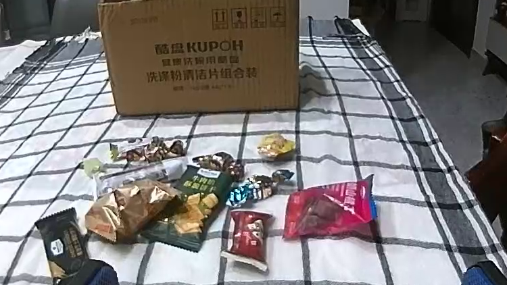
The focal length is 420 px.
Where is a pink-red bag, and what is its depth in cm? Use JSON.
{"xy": [332, 212], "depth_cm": 32.4}
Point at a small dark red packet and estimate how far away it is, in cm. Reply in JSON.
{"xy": [249, 239], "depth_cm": 30.2}
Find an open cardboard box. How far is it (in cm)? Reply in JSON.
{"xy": [203, 53], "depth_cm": 46.5}
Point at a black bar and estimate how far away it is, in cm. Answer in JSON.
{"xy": [65, 246], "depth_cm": 29.8}
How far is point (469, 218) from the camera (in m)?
0.337
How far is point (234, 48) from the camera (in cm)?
46.5
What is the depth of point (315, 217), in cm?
32.9
